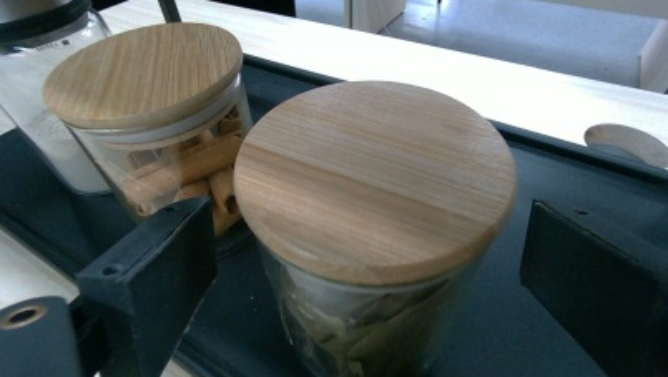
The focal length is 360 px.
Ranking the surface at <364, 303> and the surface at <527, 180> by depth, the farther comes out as the surface at <527, 180>.
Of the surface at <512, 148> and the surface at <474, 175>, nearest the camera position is the surface at <474, 175>.
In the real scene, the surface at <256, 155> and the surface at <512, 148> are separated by 174mm, point to point.
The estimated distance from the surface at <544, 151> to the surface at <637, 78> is 1867mm.
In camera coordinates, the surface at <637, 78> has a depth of 1563mm.
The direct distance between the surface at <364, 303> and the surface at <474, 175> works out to 37mm.
